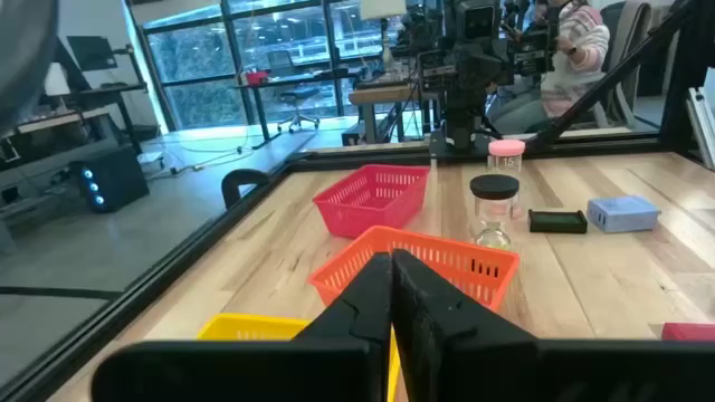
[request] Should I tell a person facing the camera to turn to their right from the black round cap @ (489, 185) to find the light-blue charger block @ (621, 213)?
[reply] No
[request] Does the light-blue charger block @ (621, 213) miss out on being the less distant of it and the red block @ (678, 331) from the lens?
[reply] Yes
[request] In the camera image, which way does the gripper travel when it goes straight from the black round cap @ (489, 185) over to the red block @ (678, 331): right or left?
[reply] Right
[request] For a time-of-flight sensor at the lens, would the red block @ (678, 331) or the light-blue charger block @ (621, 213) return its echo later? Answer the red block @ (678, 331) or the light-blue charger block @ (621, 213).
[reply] The light-blue charger block
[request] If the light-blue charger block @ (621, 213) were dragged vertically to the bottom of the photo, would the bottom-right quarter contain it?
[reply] Yes
